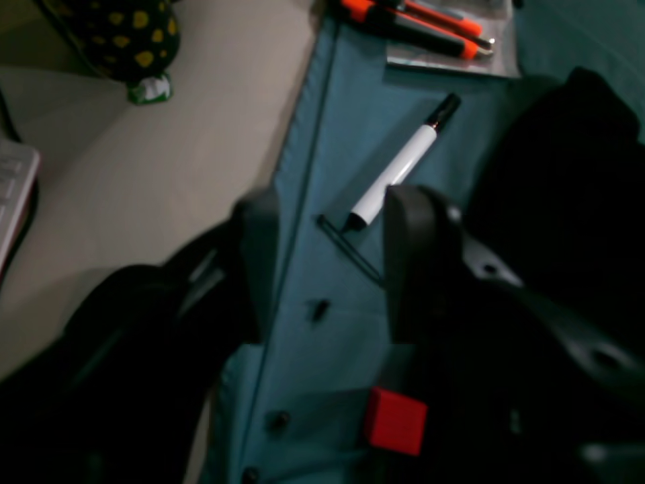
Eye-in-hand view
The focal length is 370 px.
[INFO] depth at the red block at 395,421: 21.8cm
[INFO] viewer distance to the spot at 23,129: 27.4cm
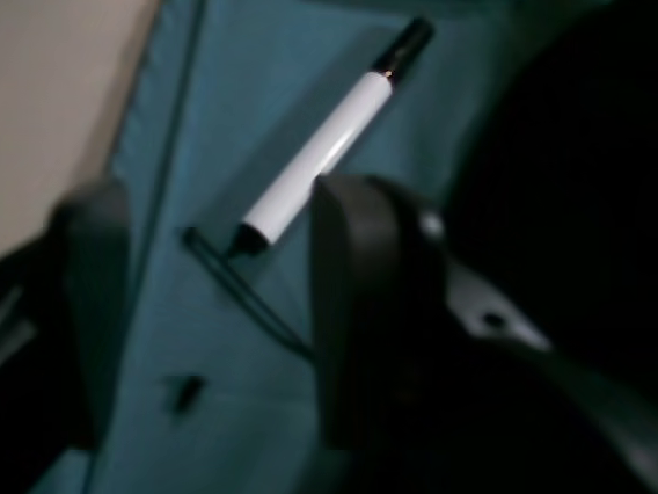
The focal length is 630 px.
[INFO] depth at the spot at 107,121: 26.9cm
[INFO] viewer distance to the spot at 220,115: 28.4cm
